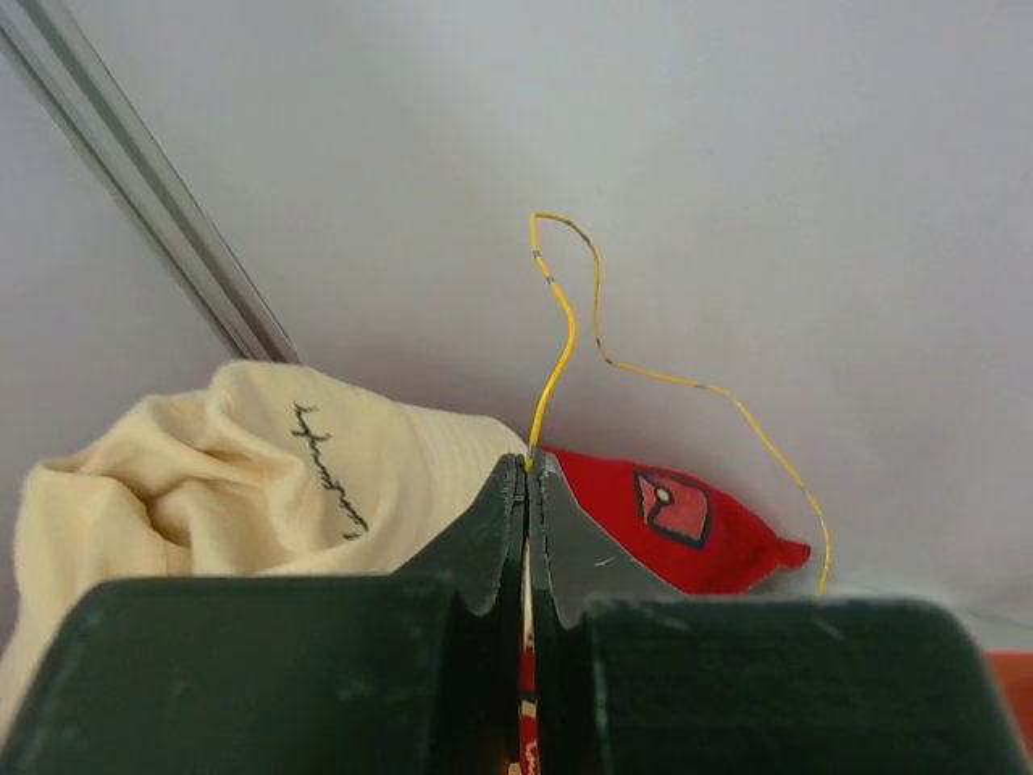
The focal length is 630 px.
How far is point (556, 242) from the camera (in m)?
0.31
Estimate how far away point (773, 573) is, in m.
0.39
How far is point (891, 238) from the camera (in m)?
0.24
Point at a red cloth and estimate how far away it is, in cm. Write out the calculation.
Position in the image: (680, 525)
Edge pixels: (559, 449), (761, 579)
Apparent size = √((761 - 559)² + (579 - 449)²) = 240 px
True size ≈ 13.5 cm
Depth = focal length · true size / apparent size = 630 · 13.5 / 240 = 35.4 cm
